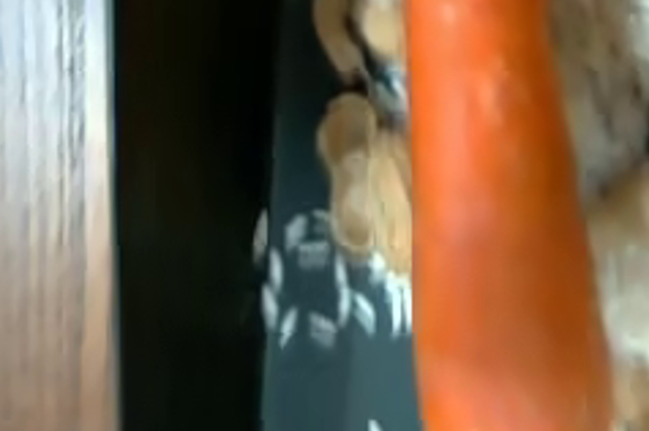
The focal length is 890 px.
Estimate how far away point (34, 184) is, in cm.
17.9
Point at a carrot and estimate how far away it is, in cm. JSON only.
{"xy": [505, 334], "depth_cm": 13.1}
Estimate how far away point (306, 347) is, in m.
0.176
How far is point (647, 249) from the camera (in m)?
0.150
